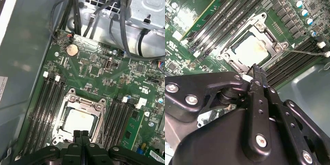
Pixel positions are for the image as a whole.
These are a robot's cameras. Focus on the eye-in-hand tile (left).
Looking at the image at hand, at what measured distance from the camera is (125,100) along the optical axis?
0.734ft

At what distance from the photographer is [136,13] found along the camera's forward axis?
16.2 centimetres

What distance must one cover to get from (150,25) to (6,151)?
0.270 metres

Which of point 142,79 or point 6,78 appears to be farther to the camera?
point 142,79

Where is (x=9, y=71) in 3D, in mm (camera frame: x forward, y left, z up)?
(131, 73, 11)

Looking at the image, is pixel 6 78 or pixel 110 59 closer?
pixel 6 78

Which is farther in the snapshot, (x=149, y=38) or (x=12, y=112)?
(x=149, y=38)

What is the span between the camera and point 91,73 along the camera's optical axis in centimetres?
23.9

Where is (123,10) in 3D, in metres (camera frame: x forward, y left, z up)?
(0.174, -0.051, 0.089)

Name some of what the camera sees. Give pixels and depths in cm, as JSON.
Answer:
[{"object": "cpu cover", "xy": [84, 102], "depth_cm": 23.1}]

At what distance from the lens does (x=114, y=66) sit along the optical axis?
23.6 centimetres

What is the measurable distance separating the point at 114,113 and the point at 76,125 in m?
0.067

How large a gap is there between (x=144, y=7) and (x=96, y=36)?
10.5 cm

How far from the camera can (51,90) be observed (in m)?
0.232

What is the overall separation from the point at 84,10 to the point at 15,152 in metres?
0.285

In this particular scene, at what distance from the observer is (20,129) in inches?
9.03

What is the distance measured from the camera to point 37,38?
0.175 metres

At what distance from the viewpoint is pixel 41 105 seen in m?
0.228
